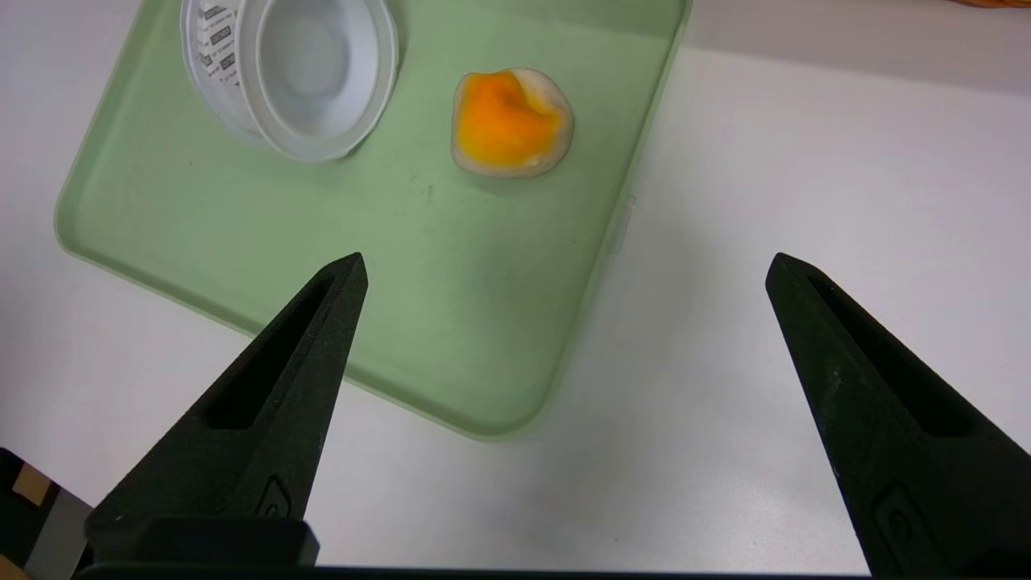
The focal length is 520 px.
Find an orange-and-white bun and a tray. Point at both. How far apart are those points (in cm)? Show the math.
Orange-and-white bun: pixel (513, 113), depth ≈ 24.6 cm
Tray: pixel (209, 218), depth ≈ 33.9 cm
Gap across the image ≈ 20.2 cm
Depth gap = 33.9 - 24.6 = 9.3 cm
Total distance = sqrt(gap across the image^2 + depth gap^2) = sqrt(20.2^2 + 9.3^2) = 22.2 cm
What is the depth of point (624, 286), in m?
0.26
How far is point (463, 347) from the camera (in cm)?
27.5
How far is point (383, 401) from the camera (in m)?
0.28
